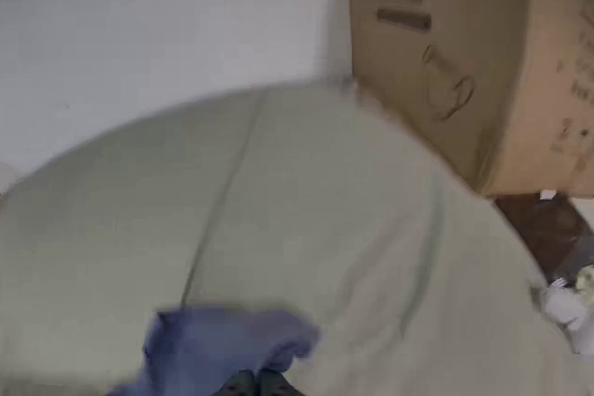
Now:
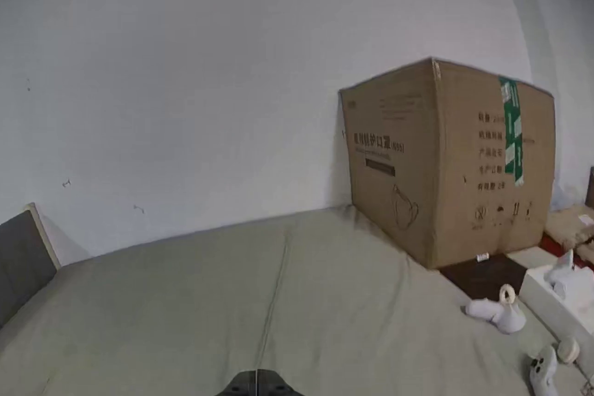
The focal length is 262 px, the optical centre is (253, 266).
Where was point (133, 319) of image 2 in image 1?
[28, 269]
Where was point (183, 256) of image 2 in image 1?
[107, 158]
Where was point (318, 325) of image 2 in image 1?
[274, 300]
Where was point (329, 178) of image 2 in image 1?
[320, 39]
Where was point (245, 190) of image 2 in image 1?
[196, 57]
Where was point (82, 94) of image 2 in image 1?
out of view
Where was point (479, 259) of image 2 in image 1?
[543, 196]
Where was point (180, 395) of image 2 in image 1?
out of view
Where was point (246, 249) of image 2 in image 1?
[187, 138]
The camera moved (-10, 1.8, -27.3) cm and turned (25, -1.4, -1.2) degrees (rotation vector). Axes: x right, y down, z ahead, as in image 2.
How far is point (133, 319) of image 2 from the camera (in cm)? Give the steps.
In image 1: (28, 269)
Lens distortion: too large to triangulate
Depth ≈ 61.1 cm
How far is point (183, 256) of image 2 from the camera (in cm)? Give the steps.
In image 1: (107, 158)
Lens distortion: too large to triangulate
Depth ≈ 89.7 cm
